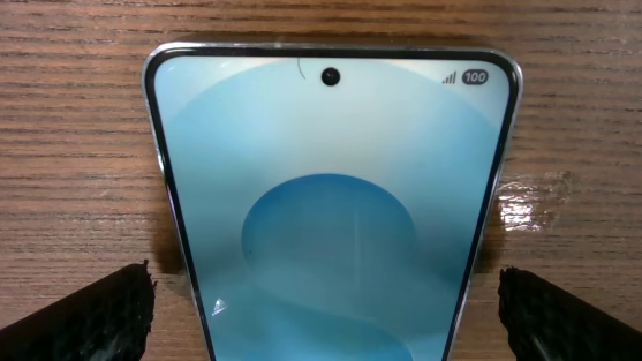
shift to point the gripper at the phone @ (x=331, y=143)	right by 0.0 centimetres / up by 4.1 centimetres
